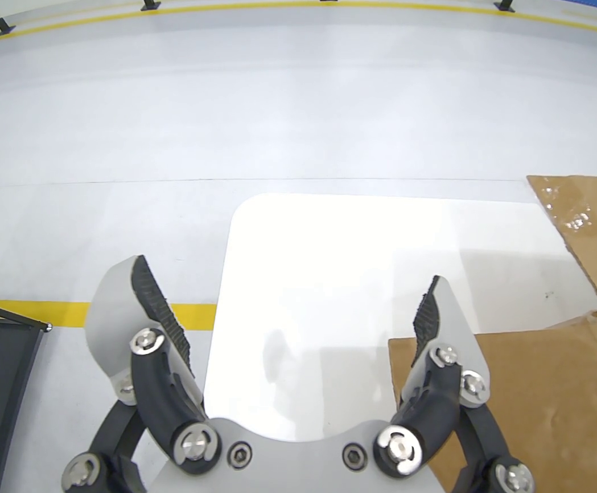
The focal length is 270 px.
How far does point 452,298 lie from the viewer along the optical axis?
0.355ft

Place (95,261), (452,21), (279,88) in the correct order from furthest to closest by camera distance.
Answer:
1. (452,21)
2. (279,88)
3. (95,261)

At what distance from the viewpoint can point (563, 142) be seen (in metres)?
1.414

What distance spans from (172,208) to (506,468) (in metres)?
1.307

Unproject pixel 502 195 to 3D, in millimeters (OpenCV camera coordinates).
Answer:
(930, -232, 1237)

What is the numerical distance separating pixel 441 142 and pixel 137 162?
151.6 cm

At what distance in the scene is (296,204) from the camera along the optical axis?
0.369 metres

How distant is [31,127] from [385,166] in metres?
1.972

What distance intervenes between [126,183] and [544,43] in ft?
9.599

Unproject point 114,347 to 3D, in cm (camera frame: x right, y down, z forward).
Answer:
(-5.5, 3.0, 7.7)

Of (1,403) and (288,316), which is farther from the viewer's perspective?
(1,403)

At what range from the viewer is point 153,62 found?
5.744 feet

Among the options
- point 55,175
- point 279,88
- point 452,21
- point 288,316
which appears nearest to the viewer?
point 288,316

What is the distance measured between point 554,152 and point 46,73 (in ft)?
10.225

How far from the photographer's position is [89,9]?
7.242 feet

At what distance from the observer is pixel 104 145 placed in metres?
1.396

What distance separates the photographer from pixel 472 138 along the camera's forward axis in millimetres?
1407

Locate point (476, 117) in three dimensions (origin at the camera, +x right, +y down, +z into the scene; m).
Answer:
(0.964, -0.701, 1.490)

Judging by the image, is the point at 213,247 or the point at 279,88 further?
the point at 279,88

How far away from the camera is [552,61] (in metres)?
1.784

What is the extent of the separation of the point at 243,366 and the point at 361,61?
197.9 cm

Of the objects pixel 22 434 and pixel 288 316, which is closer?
pixel 288 316

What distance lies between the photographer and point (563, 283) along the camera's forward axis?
1.044ft
